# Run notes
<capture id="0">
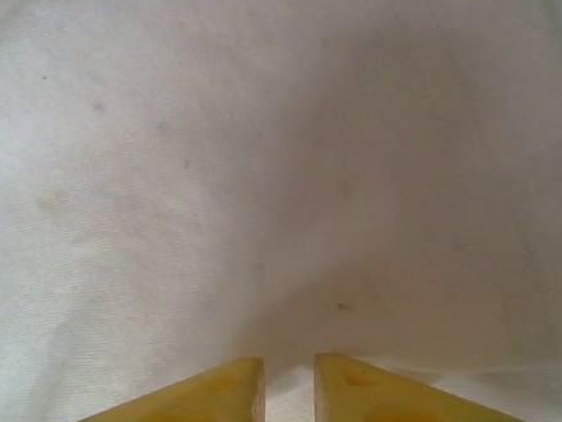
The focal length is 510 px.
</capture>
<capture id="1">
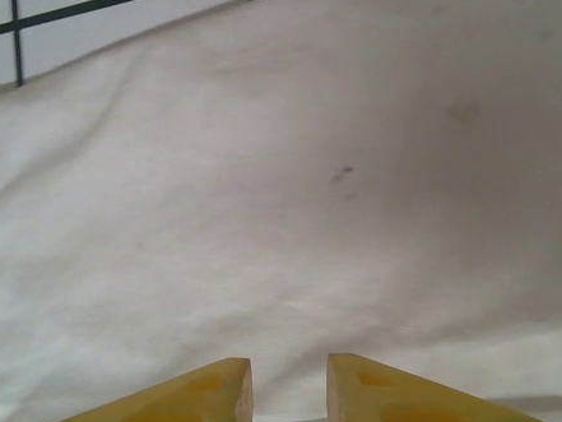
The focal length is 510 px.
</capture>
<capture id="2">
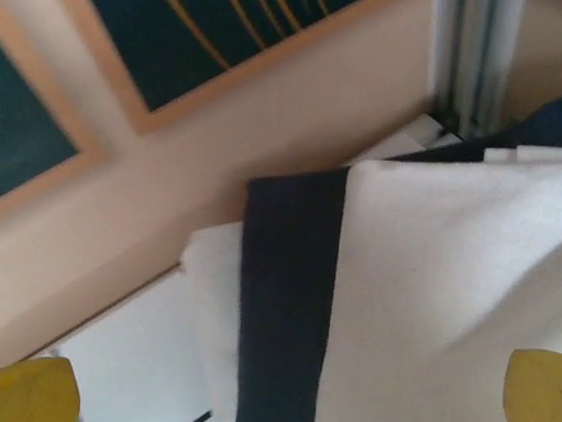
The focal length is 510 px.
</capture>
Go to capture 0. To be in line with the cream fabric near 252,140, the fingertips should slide 7 millimeters to the left.
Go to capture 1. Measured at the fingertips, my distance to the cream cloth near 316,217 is 67 millimeters.
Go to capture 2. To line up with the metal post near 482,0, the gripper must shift right.
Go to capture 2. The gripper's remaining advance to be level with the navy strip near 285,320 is 100 millimeters.
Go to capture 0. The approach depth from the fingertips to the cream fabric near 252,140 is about 32 millimeters.
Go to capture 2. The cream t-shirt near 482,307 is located 95 millimeters from the end effector's fingertips.
